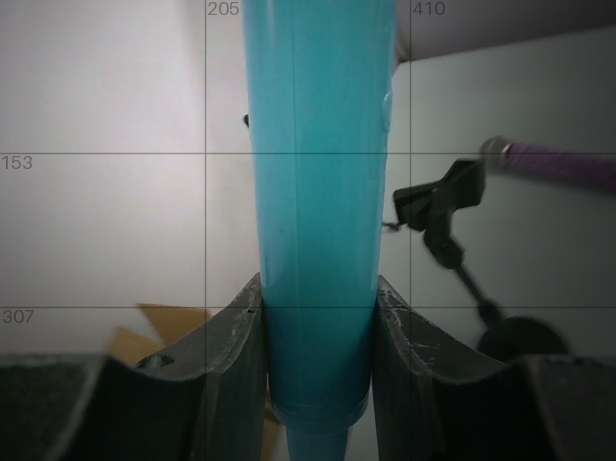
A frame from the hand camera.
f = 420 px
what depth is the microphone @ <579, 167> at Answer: 54.9 centimetres
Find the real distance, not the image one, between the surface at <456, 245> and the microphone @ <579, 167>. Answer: 35.5 centimetres
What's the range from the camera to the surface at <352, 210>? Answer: 9.7 centimetres
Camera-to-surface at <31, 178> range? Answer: 62.7 centimetres
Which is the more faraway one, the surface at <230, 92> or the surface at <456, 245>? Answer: The surface at <230, 92>
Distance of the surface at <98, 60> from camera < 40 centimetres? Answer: No
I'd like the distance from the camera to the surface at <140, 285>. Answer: 74.9 centimetres
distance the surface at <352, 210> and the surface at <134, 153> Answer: 69.7 centimetres
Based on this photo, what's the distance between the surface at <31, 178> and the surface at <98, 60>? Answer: 20.9 centimetres
